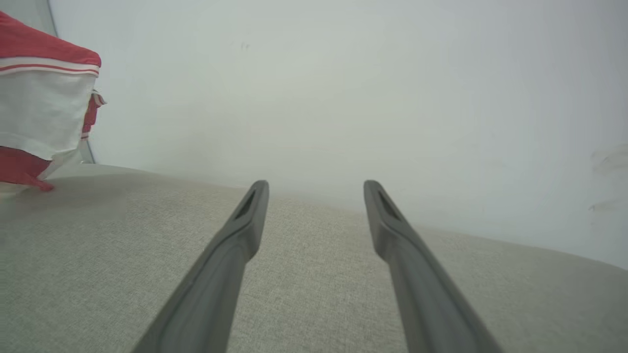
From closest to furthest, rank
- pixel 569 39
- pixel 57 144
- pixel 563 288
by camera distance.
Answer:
pixel 563 288 → pixel 57 144 → pixel 569 39

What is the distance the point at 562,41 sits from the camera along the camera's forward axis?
368mm

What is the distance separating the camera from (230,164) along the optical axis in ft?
2.123

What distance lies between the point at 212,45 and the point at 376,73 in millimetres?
379

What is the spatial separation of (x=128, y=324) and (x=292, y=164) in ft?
1.446

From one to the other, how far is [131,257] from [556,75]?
67.9 cm

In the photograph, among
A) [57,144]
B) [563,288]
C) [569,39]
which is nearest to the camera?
[563,288]

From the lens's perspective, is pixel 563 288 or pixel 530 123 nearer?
pixel 563 288

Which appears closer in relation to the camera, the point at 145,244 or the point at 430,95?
the point at 145,244

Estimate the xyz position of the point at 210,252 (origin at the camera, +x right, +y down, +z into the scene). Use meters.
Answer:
(-0.032, 0.024, 0.073)

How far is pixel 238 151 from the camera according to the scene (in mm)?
625

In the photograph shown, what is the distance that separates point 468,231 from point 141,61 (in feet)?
3.000

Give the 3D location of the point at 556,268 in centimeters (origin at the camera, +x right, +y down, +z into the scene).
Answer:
(31.6, 12.3, 29.2)

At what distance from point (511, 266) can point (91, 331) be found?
0.440 meters

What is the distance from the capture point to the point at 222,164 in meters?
0.656

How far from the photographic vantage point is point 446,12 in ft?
1.317

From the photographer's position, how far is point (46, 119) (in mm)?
283

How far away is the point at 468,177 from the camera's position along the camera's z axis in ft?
1.580

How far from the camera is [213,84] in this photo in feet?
1.901

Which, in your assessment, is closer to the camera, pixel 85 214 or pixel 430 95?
pixel 85 214

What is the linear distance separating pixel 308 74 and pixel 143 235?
0.411m

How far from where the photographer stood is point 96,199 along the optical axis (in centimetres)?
36.1

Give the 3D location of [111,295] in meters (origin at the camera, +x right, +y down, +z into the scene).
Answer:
(-0.183, 0.111, 0.209)
